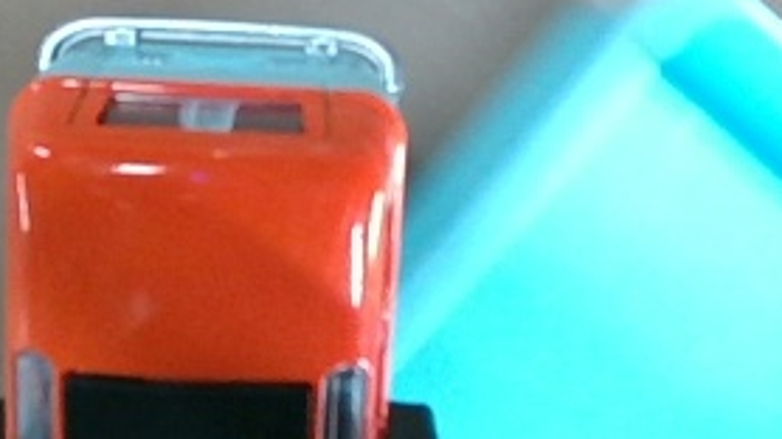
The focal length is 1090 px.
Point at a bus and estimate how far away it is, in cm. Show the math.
Location: (206, 170)
Edge pixels: (7, 379), (389, 379)
Size in the image = 389 - 7 = 382 px
Physical size ~ 4.4 cm
Depth = focal length * physical size / size in the image = 1090 * 4.4 / 382 = 12.6 cm
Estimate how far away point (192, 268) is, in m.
0.120
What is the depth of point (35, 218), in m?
0.120
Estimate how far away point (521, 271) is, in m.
0.355
